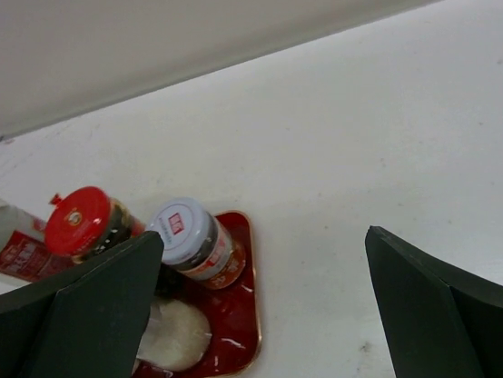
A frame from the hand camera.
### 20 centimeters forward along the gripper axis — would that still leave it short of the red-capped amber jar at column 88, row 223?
No.

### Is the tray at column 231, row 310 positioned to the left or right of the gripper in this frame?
left

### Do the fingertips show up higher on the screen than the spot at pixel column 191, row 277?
Yes.

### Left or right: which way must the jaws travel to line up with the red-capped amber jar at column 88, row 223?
left

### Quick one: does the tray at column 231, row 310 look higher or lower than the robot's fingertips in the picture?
Lower.

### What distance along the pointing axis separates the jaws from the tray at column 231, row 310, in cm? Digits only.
6

